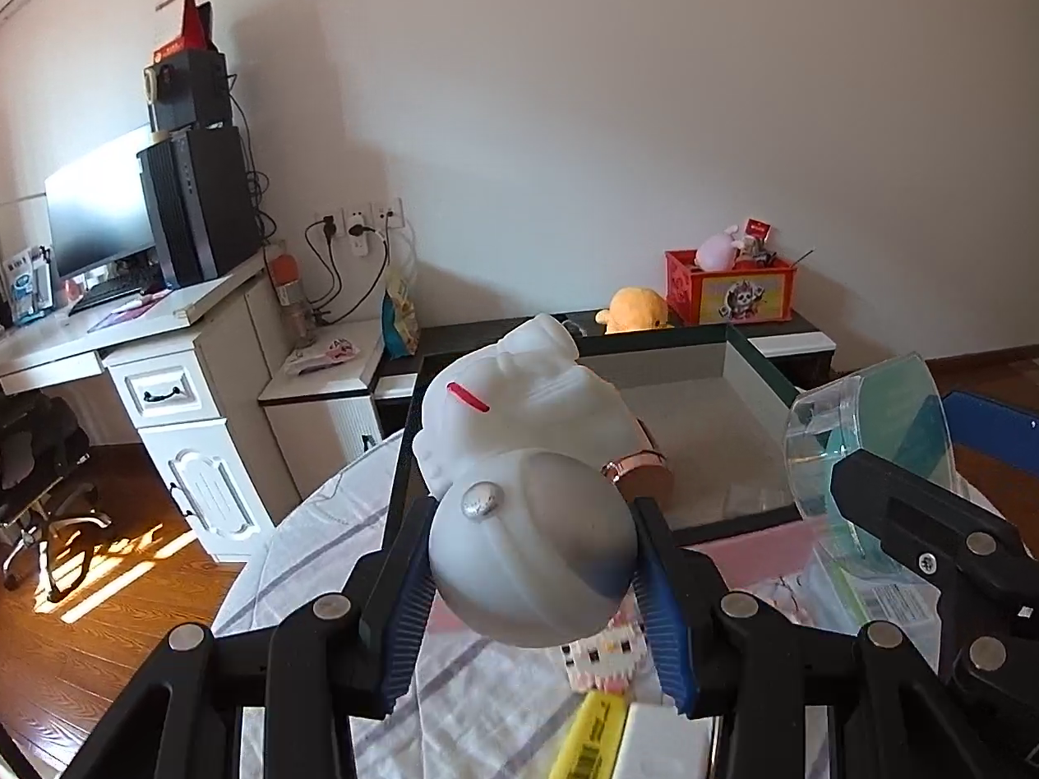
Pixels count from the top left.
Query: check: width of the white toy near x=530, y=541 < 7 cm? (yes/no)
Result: Yes.
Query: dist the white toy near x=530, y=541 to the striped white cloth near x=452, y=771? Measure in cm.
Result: 18.3 cm.
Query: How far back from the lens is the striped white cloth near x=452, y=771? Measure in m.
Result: 0.179 m.
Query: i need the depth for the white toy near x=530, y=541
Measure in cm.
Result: 8.4 cm.
